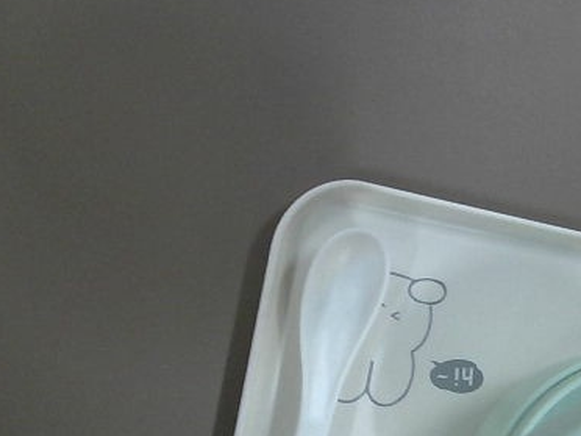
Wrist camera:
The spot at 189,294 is 0.0 centimeters above the table.
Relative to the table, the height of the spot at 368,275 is 1.9 centimeters.
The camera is 31.6 centimeters above the table.
